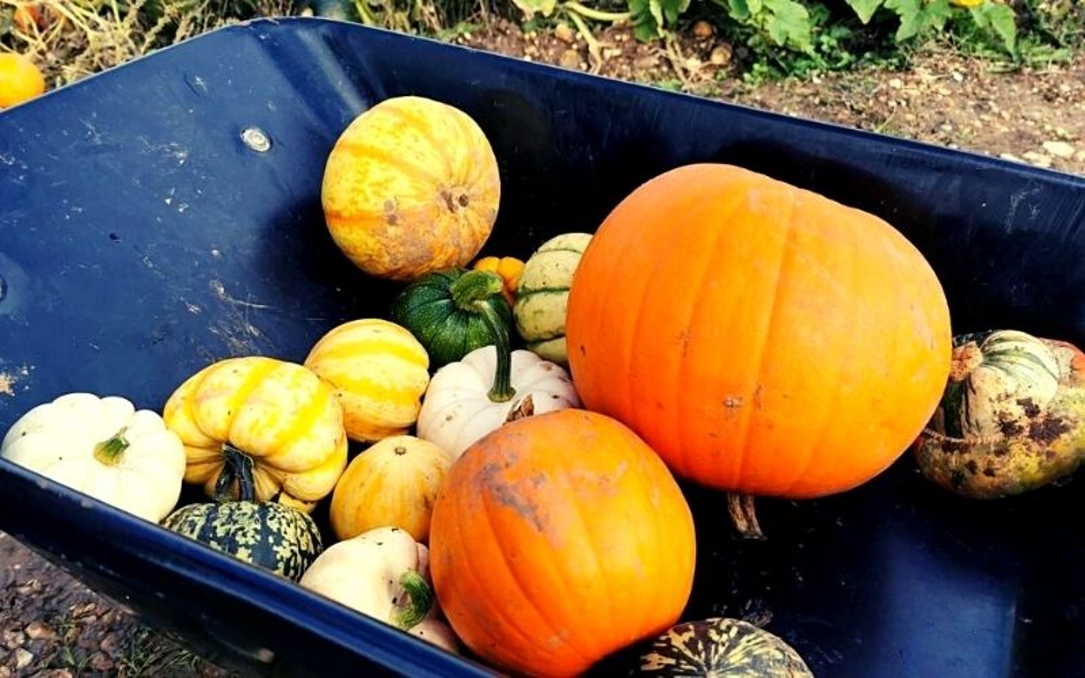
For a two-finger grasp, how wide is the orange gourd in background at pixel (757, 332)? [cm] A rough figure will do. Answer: 23 centimeters
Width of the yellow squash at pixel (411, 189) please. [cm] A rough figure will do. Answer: 13 centimeters
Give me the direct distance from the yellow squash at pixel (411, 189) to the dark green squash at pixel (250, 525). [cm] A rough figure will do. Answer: 30 centimeters
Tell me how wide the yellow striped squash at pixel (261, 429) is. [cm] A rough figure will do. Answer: 12 centimeters
